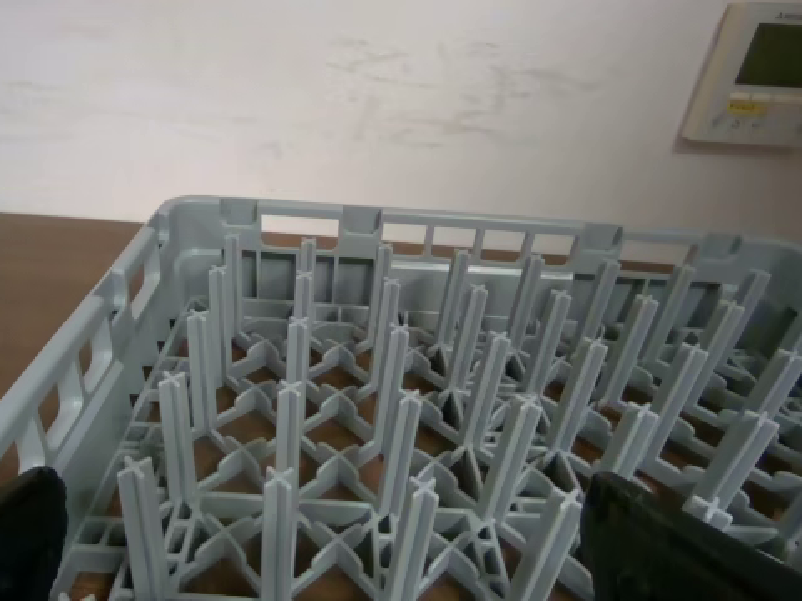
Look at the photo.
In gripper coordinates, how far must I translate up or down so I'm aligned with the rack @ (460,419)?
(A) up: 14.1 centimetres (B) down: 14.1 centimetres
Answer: B
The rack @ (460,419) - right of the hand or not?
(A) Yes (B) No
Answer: A
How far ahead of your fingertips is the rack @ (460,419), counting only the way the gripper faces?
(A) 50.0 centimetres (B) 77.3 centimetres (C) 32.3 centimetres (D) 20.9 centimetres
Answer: D
